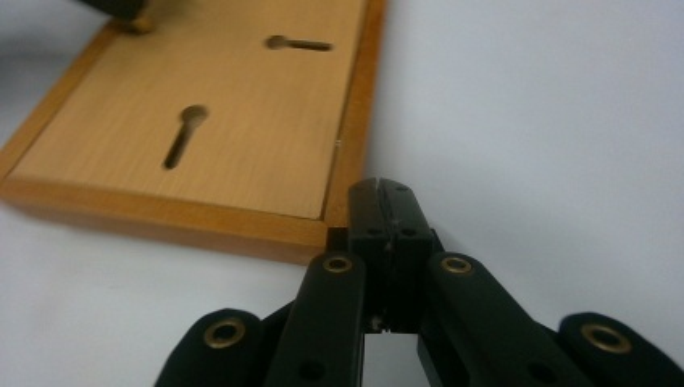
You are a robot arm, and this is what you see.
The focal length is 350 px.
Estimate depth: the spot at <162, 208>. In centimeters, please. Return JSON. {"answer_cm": 13.7}
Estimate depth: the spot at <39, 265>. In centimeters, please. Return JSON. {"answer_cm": 14.2}
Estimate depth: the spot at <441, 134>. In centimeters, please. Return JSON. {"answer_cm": 16.6}
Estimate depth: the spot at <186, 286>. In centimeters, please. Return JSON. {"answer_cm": 13.7}
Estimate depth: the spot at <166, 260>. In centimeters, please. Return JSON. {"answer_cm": 14.2}
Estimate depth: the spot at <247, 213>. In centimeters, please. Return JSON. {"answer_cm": 13.7}
